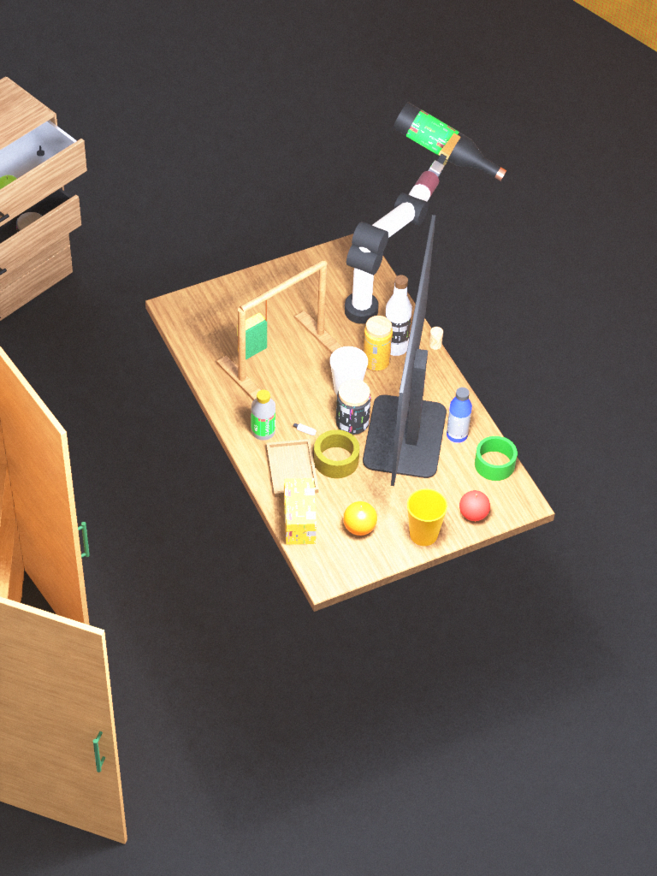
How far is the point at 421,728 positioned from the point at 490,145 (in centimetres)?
219.1

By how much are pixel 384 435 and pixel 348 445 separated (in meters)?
0.094

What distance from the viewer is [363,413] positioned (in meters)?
4.459

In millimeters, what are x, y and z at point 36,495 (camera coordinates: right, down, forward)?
(-720, 142, 4856)

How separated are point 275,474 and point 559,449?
1.443m

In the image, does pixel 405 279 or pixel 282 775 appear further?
pixel 282 775

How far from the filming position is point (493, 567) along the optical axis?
5.385 m

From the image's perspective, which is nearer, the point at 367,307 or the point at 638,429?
the point at 367,307

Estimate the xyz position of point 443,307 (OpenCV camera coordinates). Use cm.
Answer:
(34.9, -39.5, 597.1)

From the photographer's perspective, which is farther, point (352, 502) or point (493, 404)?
point (493, 404)

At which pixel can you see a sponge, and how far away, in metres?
(255,335), 4.513 metres

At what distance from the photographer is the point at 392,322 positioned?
4.580m

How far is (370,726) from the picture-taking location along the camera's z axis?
5.066 meters

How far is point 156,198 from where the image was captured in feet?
20.407

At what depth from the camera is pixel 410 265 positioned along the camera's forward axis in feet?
19.929

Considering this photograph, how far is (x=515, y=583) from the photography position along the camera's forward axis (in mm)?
5355

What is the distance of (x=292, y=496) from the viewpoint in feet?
14.130

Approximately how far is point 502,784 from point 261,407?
48.90 inches
